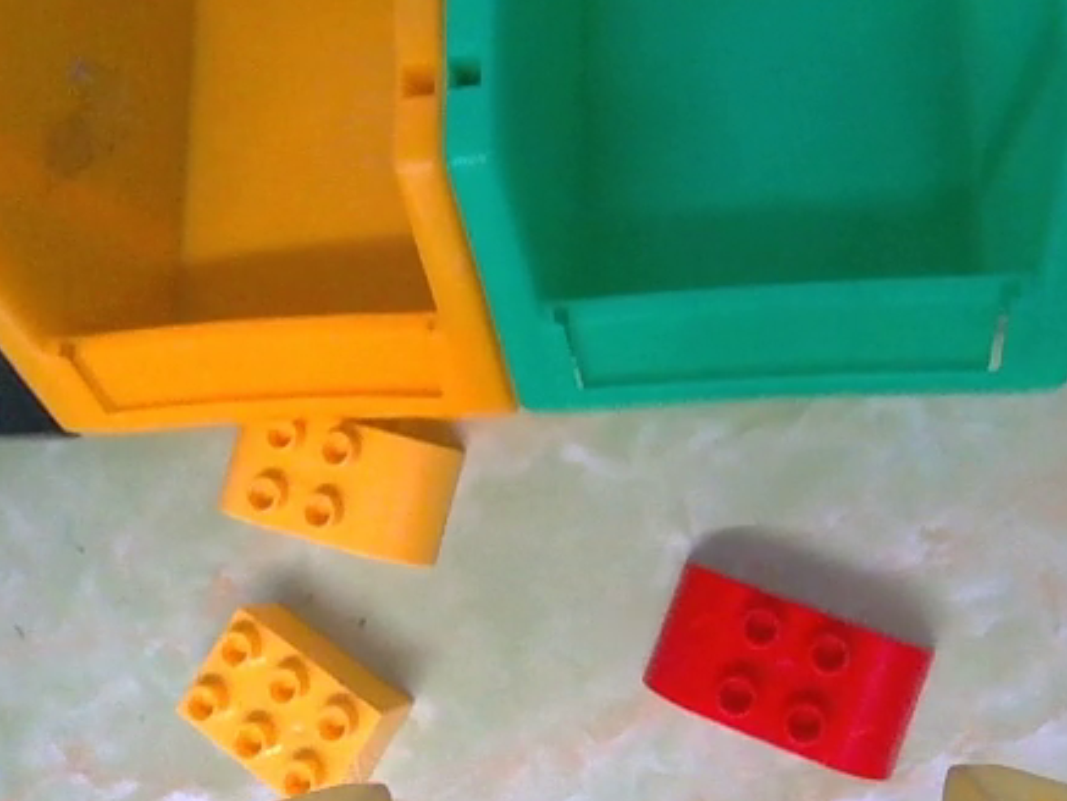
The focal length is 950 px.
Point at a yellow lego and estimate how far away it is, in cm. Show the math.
Location: (277, 697)
Edge pixels: (212, 651), (373, 766)
Span in pixels = √((373 - 212)² + (766 - 651)²) = 198 px
True span ≈ 4.9 cm
Distance = focal length · true span / span in pixels = 950 · 4.9 / 198 = 23.5 cm
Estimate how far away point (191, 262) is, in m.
0.271
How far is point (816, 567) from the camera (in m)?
0.235
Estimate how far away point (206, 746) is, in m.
0.259
